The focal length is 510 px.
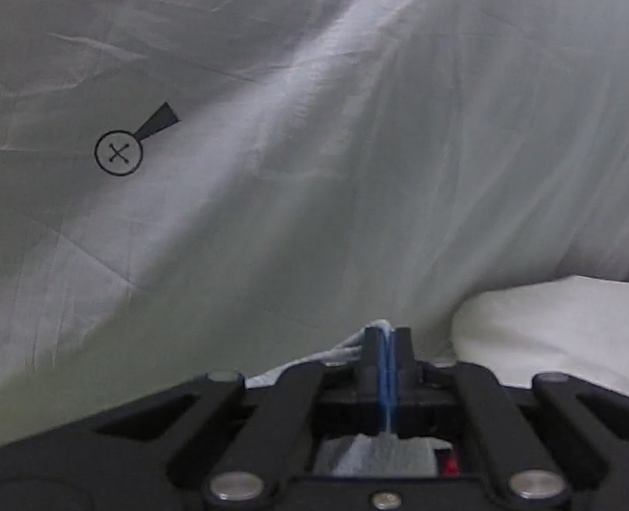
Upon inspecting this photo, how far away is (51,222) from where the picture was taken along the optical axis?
279 millimetres

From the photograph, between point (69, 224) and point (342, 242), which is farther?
point (342, 242)

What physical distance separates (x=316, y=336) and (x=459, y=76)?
0.21 metres

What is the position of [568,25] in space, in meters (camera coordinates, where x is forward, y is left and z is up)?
(0.284, -0.166, 0.152)

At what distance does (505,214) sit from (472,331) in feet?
0.34

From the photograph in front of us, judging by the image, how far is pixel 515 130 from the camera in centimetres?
31.9

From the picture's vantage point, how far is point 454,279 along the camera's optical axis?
0.40 m

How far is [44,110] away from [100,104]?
0.03 meters

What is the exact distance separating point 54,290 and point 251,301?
13.2cm

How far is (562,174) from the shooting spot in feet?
1.17

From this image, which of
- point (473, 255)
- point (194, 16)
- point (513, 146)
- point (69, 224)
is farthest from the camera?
point (473, 255)

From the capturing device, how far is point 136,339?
0.33m

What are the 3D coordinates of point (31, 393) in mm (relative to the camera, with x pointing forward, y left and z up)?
(340, 220, -108)

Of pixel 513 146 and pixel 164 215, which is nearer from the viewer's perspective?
pixel 164 215

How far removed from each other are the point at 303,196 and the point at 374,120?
6.1 centimetres

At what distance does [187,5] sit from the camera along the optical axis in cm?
23.9

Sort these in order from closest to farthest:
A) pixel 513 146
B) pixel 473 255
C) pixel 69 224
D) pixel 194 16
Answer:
pixel 194 16, pixel 69 224, pixel 513 146, pixel 473 255

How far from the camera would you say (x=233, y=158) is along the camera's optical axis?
10.92 inches

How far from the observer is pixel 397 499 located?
0.06 m

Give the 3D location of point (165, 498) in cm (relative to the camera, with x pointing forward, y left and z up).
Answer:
(5.6, 1.9, -3.0)

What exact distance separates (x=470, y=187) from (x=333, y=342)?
155 mm

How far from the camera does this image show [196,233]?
0.30m

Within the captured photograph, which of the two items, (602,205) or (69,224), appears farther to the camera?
(602,205)
